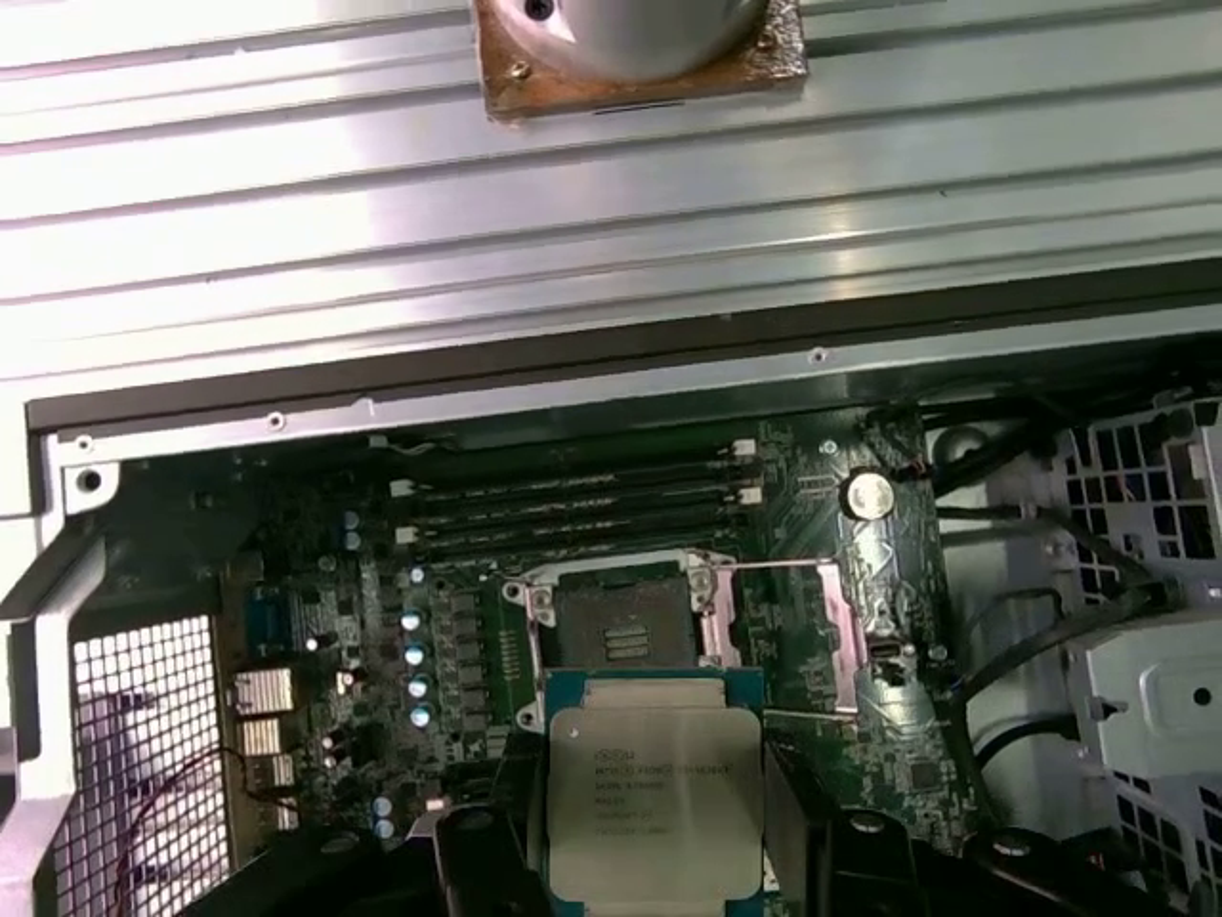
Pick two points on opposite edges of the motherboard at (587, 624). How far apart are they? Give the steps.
Real size ~ 30.6 cm
Opposite edges: (242, 619), (947, 631)
Size in pixels = sqrt((947 - 242)**2 + (631 - 619)**2) = 705 px
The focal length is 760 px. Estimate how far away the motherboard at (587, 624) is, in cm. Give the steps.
Distance = focal length * real size / size in pixels = 760 * 30.6 / 705 = 33.0 cm
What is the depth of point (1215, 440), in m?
0.26
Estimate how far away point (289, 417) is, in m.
0.19
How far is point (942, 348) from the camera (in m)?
0.19
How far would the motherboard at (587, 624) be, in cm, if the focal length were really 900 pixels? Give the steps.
Distance = focal length * real size / size in pixels = 900 * 30.6 / 705 = 39.1 cm
